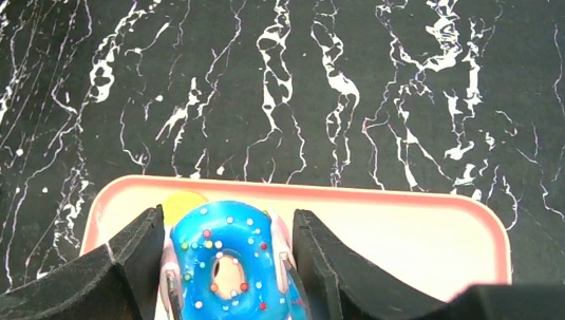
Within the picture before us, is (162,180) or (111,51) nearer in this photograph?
(162,180)

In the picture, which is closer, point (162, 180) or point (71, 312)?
point (71, 312)

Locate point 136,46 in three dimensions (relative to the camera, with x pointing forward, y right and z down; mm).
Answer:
(419, -136, -105)

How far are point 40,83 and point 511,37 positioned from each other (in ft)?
1.361

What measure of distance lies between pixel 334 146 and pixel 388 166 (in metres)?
0.044

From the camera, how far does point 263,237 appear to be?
201 millimetres

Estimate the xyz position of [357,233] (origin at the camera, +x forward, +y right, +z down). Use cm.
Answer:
(33.4, 5.3, 5.3)

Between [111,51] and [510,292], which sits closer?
[510,292]

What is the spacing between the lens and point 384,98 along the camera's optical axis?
37.3cm

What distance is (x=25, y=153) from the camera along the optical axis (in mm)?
394

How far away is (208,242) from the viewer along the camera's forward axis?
197mm

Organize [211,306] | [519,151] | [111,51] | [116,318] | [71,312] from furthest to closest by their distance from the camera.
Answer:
[111,51] → [519,151] → [211,306] → [116,318] → [71,312]

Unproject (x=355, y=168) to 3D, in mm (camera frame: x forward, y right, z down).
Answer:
(356, 55, 7)

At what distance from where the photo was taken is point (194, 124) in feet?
1.262

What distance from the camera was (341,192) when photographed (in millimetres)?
339

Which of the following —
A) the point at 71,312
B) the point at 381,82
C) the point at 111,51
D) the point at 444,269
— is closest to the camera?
the point at 71,312

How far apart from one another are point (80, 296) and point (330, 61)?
34.0cm

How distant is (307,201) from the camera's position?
0.347m

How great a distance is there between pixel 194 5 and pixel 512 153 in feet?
0.981

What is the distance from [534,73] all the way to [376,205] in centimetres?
16.3

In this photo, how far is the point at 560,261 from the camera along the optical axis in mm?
317

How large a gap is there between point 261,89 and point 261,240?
21.0cm

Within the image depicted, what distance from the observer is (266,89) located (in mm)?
388
